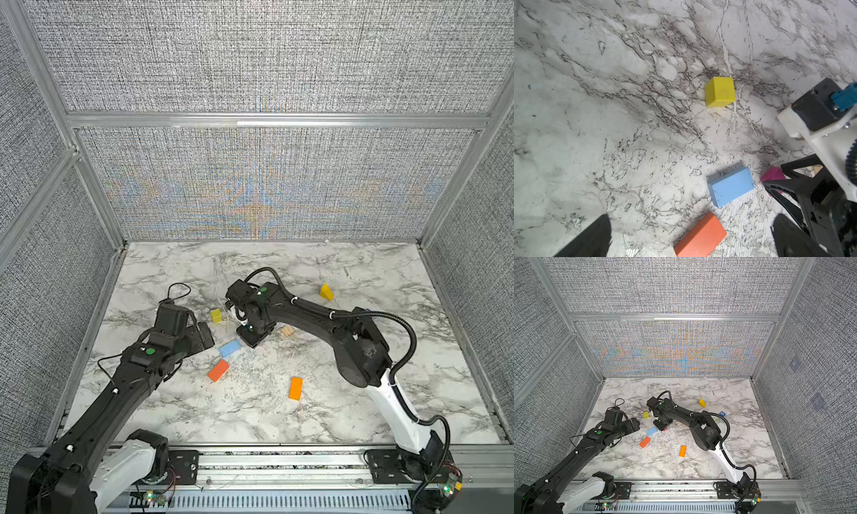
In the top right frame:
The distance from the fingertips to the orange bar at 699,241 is 12.2 cm.
